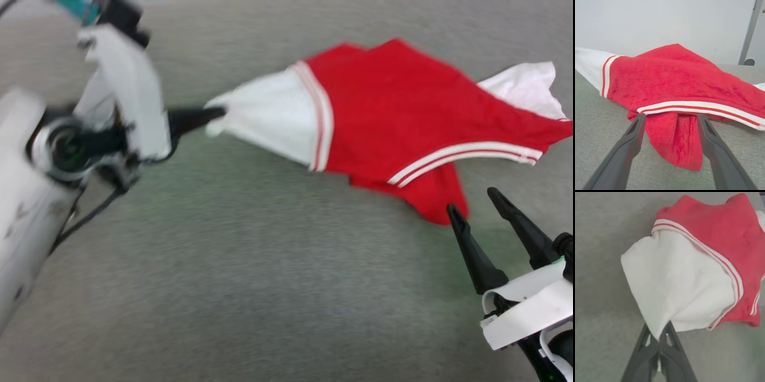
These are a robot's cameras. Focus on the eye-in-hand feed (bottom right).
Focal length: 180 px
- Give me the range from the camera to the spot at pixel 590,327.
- approximately 16.0 cm
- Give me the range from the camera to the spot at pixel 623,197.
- approximately 22.5 cm
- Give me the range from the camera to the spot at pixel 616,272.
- approximately 19.0 cm
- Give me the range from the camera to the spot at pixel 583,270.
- approximately 16.8 cm
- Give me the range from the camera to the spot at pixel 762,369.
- approximately 37.4 cm
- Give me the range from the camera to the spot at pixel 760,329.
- approximately 40.0 cm
